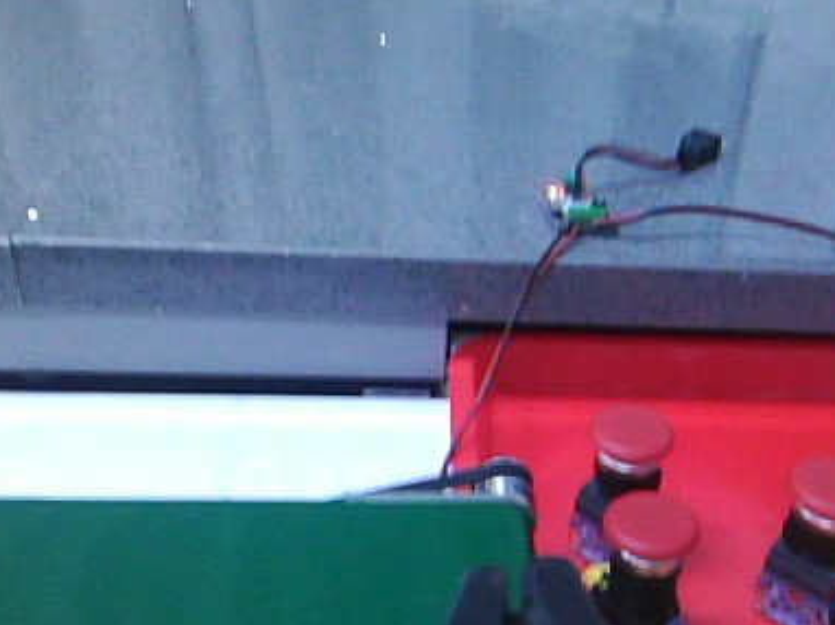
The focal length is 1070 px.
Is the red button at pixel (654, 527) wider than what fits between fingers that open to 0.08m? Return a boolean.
false
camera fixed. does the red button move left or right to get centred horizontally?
left
